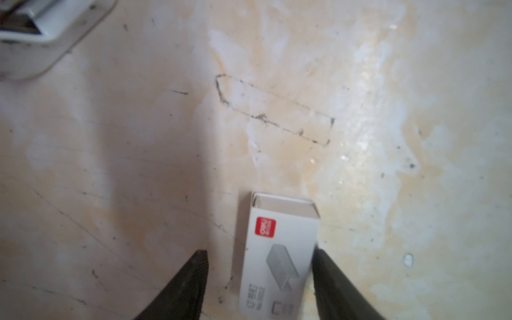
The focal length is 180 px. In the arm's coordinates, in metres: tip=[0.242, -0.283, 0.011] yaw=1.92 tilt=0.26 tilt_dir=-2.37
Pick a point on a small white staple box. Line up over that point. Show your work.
Small white staple box: pixel (280, 249)
Spot straight below the gripper: (258, 262)
Error right in the image: about 0.011 m
Error up in the image: about 0.014 m
Image right, in the arm's axes = (cos(yaw), sin(yaw)) = (cos(1.92), sin(1.92)) = (-0.342, 0.940)
Image up, in the arm's axes = (-sin(yaw), cos(yaw)) = (-0.940, -0.342)
Move = error right * image right + error up * image up = 0.011 * (-0.342, 0.940) + 0.014 * (-0.940, -0.342) = (-0.017, 0.006) m
Target = tip + move = (0.242, -0.283) + (-0.017, 0.006) = (0.225, -0.277) m
Length of the move = sqrt((-0.017)^2 + 0.006^2) = 0.018 m
Lined up before moving (within 0.02 m)? 0.018 < 0.02, so yes
